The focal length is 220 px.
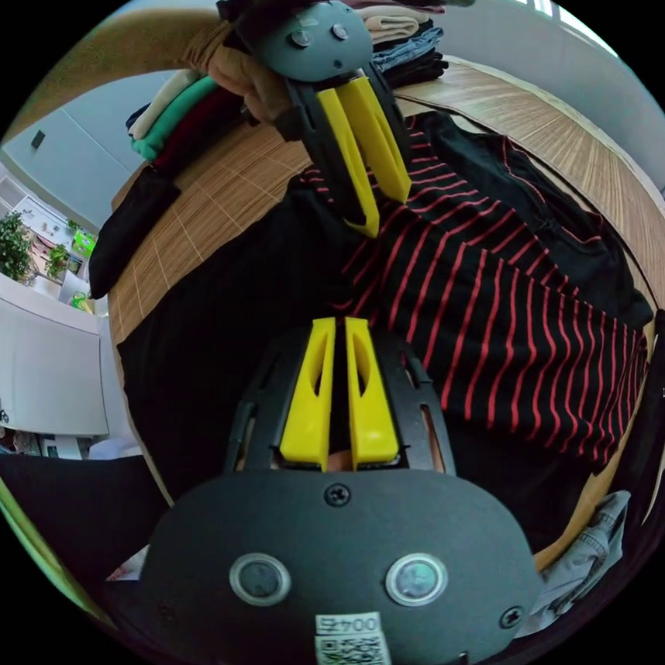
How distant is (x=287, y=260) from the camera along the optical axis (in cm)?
17.2

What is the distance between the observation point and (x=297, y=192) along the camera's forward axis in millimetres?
186

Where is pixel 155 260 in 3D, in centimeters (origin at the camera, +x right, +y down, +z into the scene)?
(-25.5, -10.3, 24.1)

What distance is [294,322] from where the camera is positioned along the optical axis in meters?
0.159

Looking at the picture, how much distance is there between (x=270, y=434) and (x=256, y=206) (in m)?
0.237

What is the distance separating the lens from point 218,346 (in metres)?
0.171

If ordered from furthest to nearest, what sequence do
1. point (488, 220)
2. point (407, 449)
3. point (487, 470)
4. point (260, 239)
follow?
point (260, 239), point (488, 220), point (487, 470), point (407, 449)

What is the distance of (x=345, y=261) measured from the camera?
161 mm

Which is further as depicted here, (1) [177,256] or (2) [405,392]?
(1) [177,256]

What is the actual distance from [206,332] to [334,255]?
131mm

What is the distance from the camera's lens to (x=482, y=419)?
112mm

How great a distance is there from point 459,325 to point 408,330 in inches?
1.39

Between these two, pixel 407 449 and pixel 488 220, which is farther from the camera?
pixel 488 220

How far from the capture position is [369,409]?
0.071m

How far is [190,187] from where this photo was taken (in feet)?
0.892

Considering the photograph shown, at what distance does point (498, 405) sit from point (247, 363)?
0.600ft

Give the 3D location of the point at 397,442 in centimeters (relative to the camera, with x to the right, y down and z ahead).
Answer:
(2.0, 3.5, 6.1)

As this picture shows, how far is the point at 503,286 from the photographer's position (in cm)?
12.5

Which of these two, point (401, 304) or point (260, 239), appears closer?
point (401, 304)

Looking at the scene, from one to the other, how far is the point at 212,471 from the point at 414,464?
0.175 m

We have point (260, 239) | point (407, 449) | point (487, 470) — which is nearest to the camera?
point (407, 449)

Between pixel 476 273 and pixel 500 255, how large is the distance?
0.031m

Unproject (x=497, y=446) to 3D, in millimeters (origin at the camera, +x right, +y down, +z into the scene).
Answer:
(110, 77, 107)
